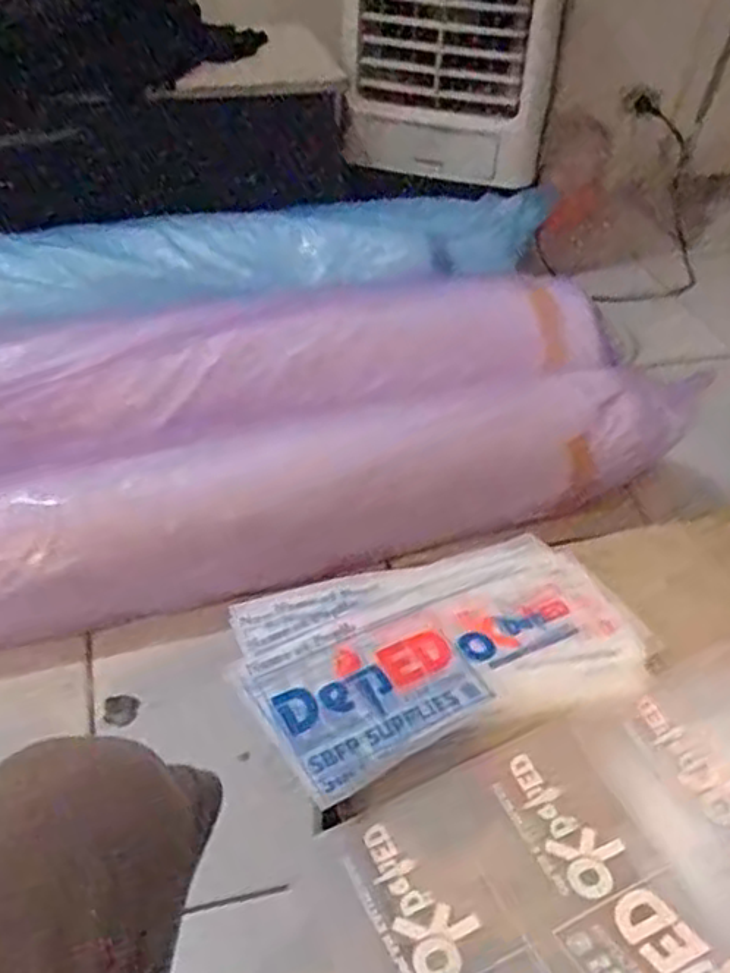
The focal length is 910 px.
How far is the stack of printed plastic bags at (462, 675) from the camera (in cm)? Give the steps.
Edges: (261, 723), (610, 590)
True size ~ 25.9 cm
Size in the image = sqrt((610 - 261)**2 + (723 - 590)**2) = 373 px
Depth = focal length * true size / size in the image = 910 * 25.9 / 373 = 63.2 cm
